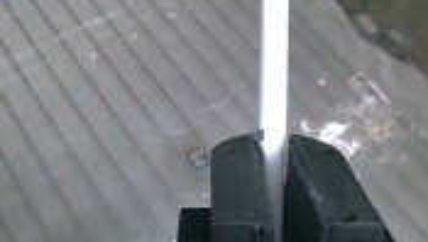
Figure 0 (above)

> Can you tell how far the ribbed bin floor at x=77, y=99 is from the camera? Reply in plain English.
About 0.204 m.
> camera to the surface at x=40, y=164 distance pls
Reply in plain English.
0.190 m, roughly.
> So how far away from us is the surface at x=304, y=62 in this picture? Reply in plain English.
The depth is 0.214 m.
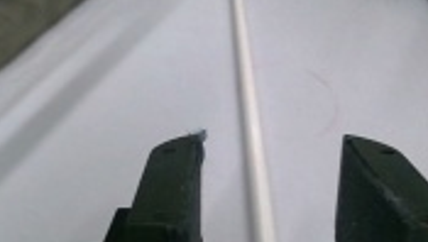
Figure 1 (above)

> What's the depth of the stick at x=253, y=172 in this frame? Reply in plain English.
Roughly 0.178 m.
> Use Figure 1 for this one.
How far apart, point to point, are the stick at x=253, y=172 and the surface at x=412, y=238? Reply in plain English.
That's roughly 0.109 m.
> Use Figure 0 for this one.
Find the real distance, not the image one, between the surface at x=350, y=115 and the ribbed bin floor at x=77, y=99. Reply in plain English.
Roughly 0.105 m.
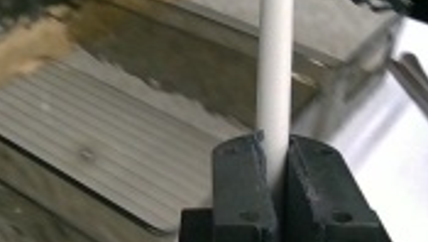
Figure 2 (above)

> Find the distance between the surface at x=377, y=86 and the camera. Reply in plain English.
That's 0.466 m.
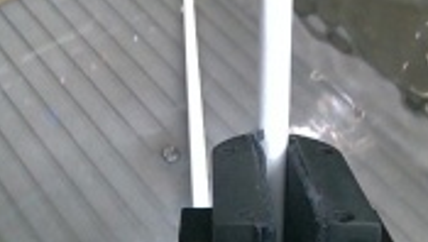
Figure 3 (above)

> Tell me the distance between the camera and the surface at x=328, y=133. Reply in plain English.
That's 0.214 m.
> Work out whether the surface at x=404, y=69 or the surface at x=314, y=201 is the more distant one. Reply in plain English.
That would be the surface at x=404, y=69.
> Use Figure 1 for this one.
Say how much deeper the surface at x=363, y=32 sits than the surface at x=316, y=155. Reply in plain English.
0.046 m more distance.
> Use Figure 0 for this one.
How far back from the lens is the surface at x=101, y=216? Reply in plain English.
I'd say 0.180 m.
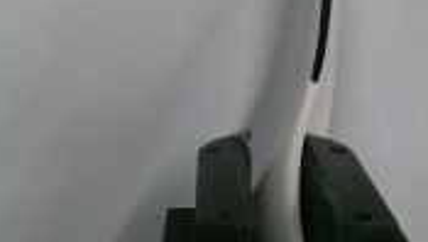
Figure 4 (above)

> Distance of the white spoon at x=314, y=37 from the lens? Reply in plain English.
The depth is 0.130 m.
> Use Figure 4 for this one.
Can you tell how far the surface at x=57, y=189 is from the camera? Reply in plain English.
Estimated at 0.124 m.
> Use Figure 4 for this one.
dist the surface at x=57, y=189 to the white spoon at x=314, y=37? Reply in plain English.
About 0.072 m apart.
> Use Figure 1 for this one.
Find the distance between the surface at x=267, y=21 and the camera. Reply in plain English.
Its depth is about 0.230 m.
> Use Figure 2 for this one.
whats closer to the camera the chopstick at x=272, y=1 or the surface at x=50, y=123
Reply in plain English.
The closer one is the chopstick at x=272, y=1.
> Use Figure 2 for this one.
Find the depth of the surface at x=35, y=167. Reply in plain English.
Its depth is about 0.250 m.
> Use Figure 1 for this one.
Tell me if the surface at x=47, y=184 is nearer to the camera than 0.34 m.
yes
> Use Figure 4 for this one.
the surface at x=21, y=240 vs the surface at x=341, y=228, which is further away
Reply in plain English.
I'd go with the surface at x=21, y=240.
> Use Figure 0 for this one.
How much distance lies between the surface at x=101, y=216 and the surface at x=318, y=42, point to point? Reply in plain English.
About 0.112 m apart.
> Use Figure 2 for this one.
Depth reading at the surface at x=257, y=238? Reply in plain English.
Maybe 0.076 m.
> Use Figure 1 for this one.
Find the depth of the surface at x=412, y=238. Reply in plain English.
It's roughly 0.071 m from the lens.
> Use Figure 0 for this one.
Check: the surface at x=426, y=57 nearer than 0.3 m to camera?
yes
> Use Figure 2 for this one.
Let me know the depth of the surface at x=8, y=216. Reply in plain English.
The camera is 0.272 m from the surface at x=8, y=216.
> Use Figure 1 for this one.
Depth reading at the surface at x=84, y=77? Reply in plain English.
0.197 m, roughly.
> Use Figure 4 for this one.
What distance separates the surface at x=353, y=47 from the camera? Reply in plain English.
Its depth is about 0.137 m.
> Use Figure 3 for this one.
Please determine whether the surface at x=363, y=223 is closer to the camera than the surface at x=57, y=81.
yes
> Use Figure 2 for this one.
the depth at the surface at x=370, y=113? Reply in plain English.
Roughly 0.437 m.
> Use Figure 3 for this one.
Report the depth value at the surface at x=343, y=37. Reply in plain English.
The camera is 0.220 m from the surface at x=343, y=37.
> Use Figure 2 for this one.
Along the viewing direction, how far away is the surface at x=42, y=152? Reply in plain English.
I'd estimate 0.366 m.
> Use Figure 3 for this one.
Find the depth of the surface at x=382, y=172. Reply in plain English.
About 0.205 m from the camera.
